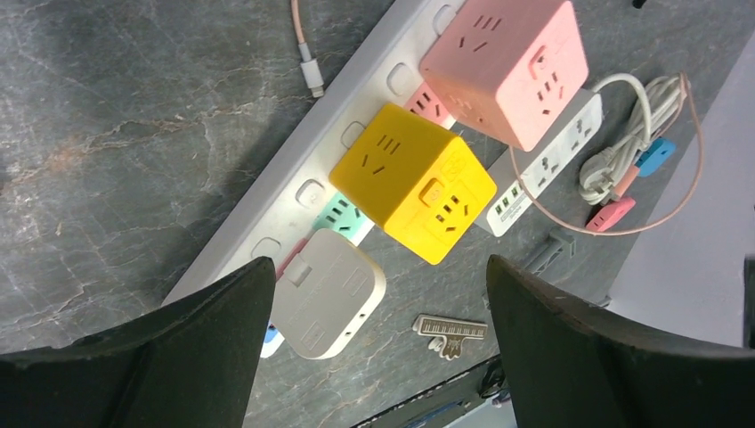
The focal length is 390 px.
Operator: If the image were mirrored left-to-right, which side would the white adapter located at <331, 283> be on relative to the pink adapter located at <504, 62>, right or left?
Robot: right
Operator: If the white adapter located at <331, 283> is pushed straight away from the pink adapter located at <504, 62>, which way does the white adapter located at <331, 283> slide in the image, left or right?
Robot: left
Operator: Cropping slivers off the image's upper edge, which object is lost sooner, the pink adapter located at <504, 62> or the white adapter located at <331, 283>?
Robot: the pink adapter
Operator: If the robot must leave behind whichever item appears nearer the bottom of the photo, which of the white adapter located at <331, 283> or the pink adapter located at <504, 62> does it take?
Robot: the pink adapter
